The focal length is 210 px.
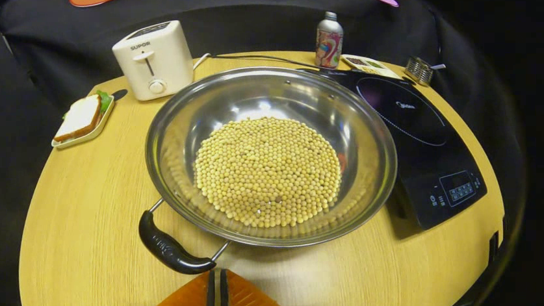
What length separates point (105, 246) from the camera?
0.151 metres

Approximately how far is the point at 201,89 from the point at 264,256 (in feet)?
0.800

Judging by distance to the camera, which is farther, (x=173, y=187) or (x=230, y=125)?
(x=230, y=125)

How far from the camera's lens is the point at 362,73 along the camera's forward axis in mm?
376

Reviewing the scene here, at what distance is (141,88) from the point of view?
31.3cm

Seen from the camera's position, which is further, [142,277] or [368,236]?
[368,236]

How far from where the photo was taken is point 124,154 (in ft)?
0.821

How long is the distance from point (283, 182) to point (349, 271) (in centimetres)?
13.1

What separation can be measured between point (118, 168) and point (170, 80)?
204 millimetres

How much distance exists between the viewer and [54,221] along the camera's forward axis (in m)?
0.154

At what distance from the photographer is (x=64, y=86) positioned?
0.425 m

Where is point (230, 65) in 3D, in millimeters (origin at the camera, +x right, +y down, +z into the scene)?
(-87, -245, 464)

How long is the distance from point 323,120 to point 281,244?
0.209m

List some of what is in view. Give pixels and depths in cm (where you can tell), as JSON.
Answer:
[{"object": "sandwich", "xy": [82, 119], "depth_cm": 26.4}, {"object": "wide shiny steel pot", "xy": [270, 157], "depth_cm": 25.0}, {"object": "flat black induction cooktop", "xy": [426, 138]}, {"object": "round wooden bench", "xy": [88, 209], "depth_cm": 17.9}]

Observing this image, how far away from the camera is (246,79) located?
0.935 ft

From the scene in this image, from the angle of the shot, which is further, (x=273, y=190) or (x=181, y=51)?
(x=181, y=51)

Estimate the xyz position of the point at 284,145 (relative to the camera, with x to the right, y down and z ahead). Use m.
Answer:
(0.016, -0.011, 0.264)

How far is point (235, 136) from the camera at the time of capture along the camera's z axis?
268mm
